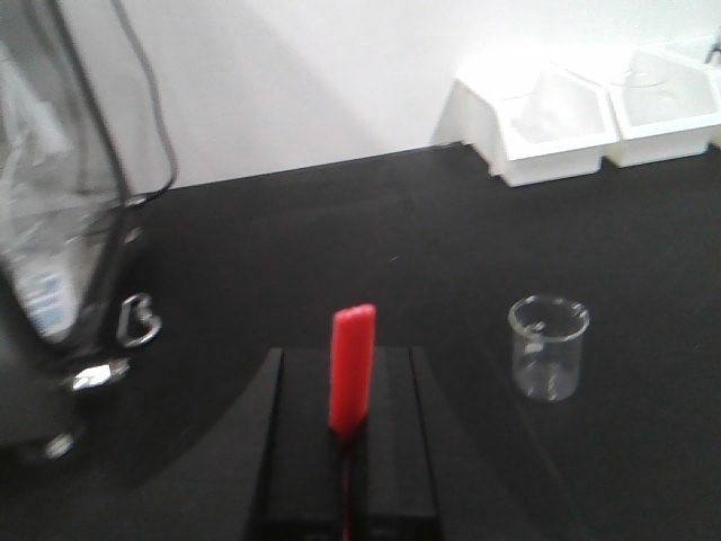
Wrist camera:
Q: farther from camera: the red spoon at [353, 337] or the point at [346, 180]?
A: The point at [346, 180]
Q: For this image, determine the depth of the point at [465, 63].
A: 91.2 centimetres
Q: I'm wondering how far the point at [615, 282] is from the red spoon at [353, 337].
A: 57.6 centimetres
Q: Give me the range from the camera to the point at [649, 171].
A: 78.5 centimetres
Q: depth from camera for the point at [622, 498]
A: 38.5 centimetres
